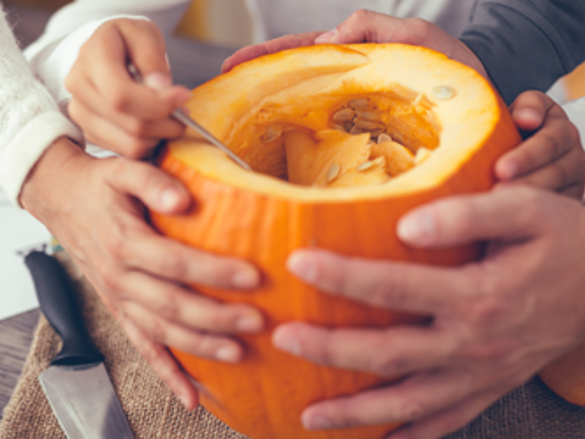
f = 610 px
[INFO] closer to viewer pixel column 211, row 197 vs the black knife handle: pixel column 211, row 197
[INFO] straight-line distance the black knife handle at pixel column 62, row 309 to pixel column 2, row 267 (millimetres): 119
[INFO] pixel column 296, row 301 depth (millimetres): 236
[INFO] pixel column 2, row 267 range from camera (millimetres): 465
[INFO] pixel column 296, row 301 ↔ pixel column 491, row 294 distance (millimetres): 73
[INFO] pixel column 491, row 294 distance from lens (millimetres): 230
